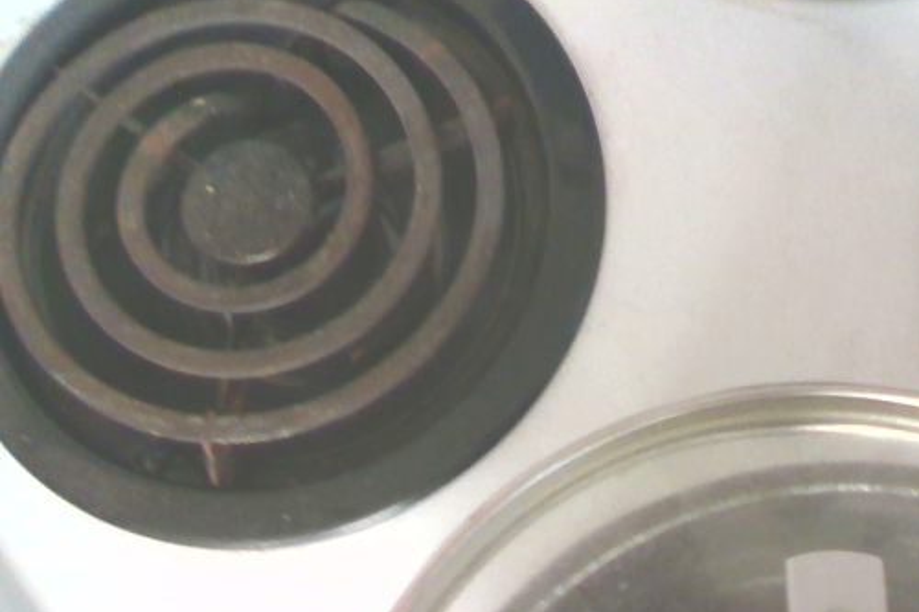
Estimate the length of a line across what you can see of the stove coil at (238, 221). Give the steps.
Actual size ≈ 13.5 cm
Opposite edges: (42, 371), (456, 57)
Size in pixels = √((456 - 42)² + (371 - 57)²) = 520 px
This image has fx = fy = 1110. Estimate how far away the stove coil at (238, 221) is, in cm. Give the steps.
Distance = focal length · actual size / size in pixels = 1110 · 13.5 / 520 = 28.8 cm
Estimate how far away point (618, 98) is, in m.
0.30
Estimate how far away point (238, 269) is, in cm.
29.3
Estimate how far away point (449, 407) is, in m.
0.29
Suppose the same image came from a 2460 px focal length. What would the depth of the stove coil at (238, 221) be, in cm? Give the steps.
Distance = focal length · actual size / size in pixels = 2460 · 13.5 / 520 = 63.9 cm
